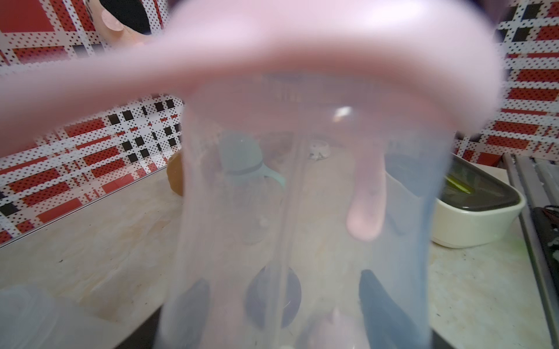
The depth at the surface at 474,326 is 20.7 centimetres.
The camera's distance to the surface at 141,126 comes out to 53.2 centimetres.
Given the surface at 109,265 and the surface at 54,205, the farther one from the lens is the surface at 54,205.
